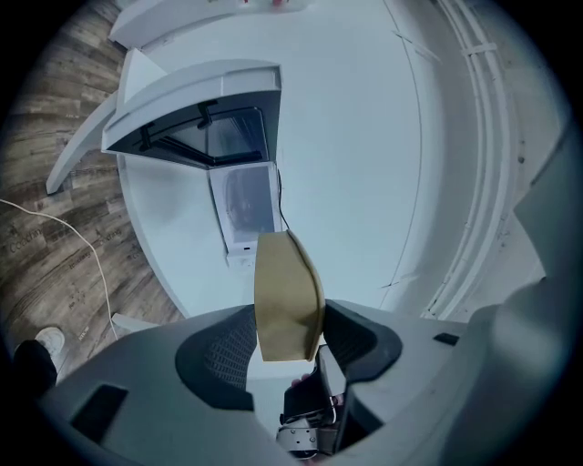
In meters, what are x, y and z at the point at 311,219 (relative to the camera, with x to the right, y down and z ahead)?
(0.122, -0.091, 0.913)

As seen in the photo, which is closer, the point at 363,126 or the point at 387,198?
the point at 363,126

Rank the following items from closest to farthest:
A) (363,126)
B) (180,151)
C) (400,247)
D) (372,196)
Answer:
1. (180,151)
2. (363,126)
3. (372,196)
4. (400,247)

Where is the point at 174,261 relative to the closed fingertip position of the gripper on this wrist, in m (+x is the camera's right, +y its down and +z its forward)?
(-0.283, 0.013, 0.148)

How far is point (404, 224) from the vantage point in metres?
1.071

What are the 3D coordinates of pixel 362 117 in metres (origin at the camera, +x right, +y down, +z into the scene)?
(0.448, -0.750, 0.678)

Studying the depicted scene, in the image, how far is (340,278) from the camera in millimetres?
1193

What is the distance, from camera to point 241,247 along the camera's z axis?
576 mm

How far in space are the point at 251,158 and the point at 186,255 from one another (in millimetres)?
343

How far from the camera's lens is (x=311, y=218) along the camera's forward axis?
91.2cm

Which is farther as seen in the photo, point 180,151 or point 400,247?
point 400,247

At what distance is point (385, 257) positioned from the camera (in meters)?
1.188

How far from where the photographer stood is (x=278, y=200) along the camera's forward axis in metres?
0.513

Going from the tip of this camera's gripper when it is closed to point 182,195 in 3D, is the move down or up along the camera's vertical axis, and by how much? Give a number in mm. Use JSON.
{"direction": "up", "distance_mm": 158}

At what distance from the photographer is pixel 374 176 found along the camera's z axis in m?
0.851

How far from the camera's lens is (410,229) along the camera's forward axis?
1112mm

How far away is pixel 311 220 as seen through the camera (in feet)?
3.008

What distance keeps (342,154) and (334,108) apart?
29.2 centimetres

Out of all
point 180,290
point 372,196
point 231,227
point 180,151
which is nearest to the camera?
point 180,151

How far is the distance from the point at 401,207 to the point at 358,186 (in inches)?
19.84

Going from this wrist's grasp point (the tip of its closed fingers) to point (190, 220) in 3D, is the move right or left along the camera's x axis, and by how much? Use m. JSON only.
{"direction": "left", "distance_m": 0.307}

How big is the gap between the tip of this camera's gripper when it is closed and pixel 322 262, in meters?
1.013

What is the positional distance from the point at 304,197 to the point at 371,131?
2.145 feet

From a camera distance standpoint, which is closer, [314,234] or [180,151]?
[180,151]

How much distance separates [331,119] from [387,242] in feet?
3.588

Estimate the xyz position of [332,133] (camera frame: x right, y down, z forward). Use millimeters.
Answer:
(236, -604, 705)

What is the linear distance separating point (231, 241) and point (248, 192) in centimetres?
22.9
